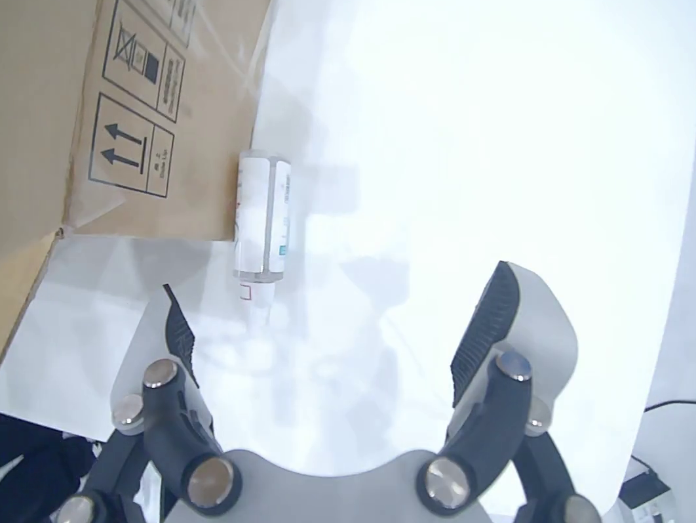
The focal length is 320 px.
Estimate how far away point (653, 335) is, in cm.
24.2
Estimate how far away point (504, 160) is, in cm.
24.5
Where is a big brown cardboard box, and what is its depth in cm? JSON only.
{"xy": [99, 37], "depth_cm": 10.8}
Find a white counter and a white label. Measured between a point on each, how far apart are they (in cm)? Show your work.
White counter: at (491, 103), depth ≈ 24.2 cm
White label: at (262, 214), depth ≈ 23.3 cm
Difference across the image ≈ 20.1 cm
Depth difference = 24.2 - 23.3 = 0.9 cm
Distance = √(difference across the image² + depth difference²) = √(20.1² + 0.9²) = 20.1 cm
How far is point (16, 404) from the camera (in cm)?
31.5
